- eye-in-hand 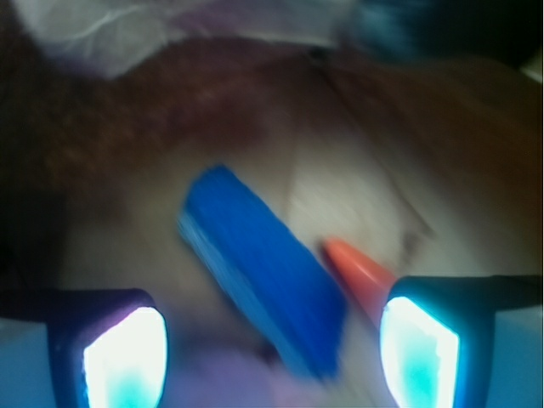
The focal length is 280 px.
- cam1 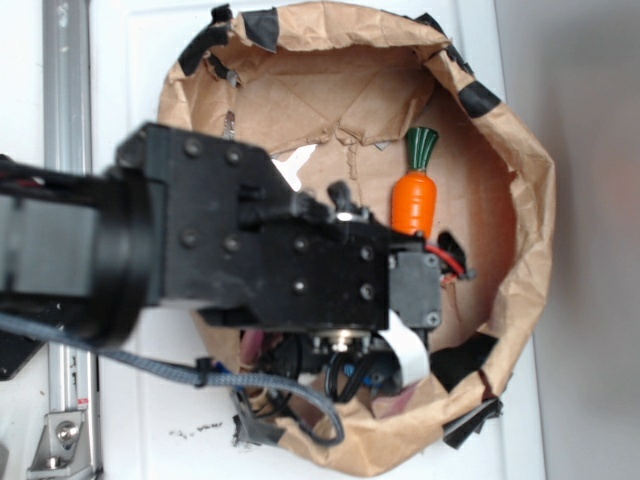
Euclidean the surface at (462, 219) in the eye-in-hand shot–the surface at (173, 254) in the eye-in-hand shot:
121 millimetres
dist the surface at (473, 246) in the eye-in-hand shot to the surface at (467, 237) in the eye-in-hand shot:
5 millimetres
